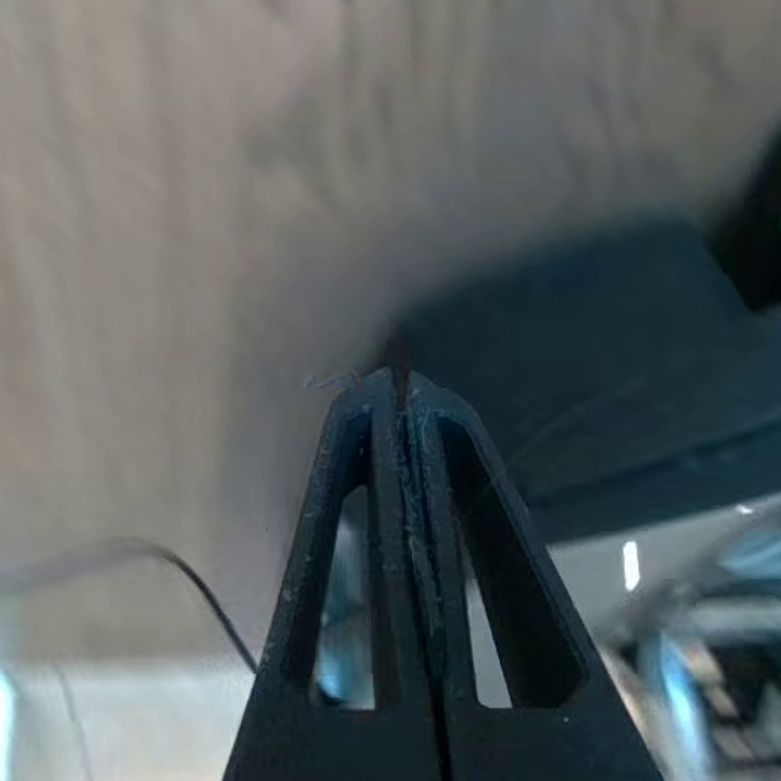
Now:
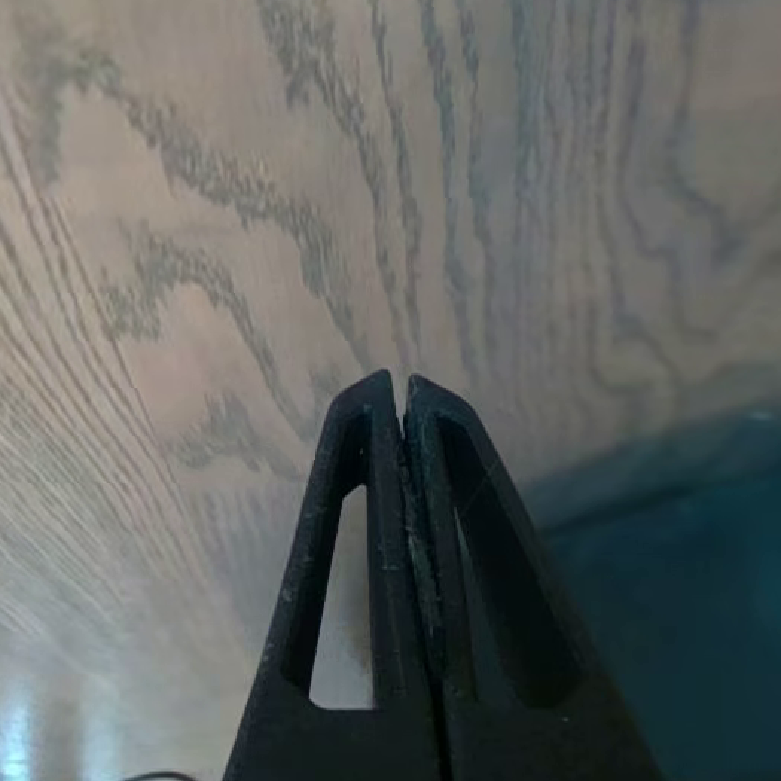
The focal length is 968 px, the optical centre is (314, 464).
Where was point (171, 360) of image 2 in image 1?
[283, 42]
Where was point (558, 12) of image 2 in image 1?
out of view
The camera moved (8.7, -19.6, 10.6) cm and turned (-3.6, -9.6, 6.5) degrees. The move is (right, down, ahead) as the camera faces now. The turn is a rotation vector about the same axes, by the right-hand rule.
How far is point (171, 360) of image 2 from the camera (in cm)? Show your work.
In image 1: (283, 42)
Lens distortion: small
With the camera's turn undone = (283, 42) rotated by (3.6, 9.6, -6.5) degrees = (394, -38)
Parallax in y = -38 - 360 = -398 px
Pixels from centre = -38 - 464 = -502 px
Depth = (focal length * move down - pixels from centre * move ahead) / parallax = (968 * (-19.6) - (-502) * 10.6) / (-398) = (-18972.8 - (-5321.2)) / (-398) = -13651.6 / (-398) = 34.3 cm
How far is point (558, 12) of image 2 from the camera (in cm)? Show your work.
In image 1: out of view, so can't triangulate
Depth by eye ≈ 22.8 cm
